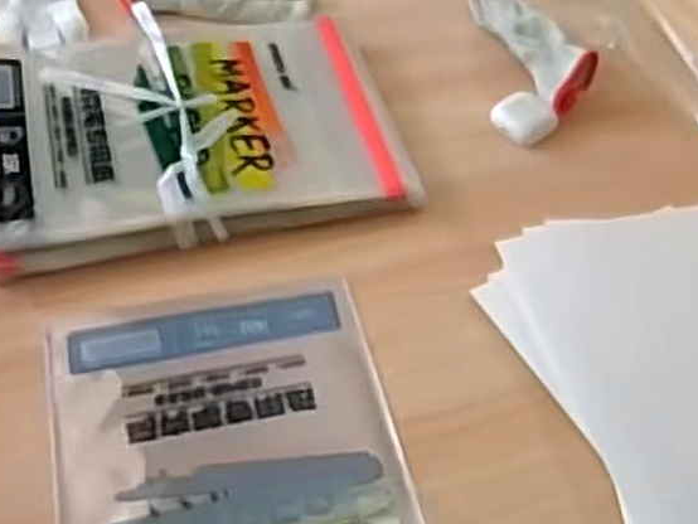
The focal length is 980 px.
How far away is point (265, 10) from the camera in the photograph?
2.960 feet

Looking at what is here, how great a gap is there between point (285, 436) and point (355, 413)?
0.048 meters

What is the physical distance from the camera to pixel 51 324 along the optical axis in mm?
680

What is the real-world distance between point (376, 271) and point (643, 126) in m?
0.274

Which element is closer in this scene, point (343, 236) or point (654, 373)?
point (654, 373)

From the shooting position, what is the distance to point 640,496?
61.3cm

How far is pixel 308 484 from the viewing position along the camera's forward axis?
0.617 m

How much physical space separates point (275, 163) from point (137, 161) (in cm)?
10.4

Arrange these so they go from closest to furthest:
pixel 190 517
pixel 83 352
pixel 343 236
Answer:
1. pixel 190 517
2. pixel 83 352
3. pixel 343 236

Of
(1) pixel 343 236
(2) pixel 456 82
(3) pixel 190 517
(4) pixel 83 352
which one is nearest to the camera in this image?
(3) pixel 190 517

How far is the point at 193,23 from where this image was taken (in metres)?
0.850

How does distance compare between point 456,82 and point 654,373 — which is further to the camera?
point 456,82

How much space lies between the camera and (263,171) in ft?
2.463

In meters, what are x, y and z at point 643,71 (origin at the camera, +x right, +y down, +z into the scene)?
(0.261, -0.170, 0.854)

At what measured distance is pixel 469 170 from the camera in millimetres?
792

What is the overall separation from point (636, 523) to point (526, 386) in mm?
117

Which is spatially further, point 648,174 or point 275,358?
point 648,174

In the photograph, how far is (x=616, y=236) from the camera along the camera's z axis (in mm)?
727

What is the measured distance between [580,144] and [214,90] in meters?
0.309

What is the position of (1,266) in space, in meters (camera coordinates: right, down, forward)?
(-0.241, 0.003, 0.685)

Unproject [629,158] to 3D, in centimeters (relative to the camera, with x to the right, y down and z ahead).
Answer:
(23.4, -8.7, 80.7)

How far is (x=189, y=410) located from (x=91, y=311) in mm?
109

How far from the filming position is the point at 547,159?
811 mm
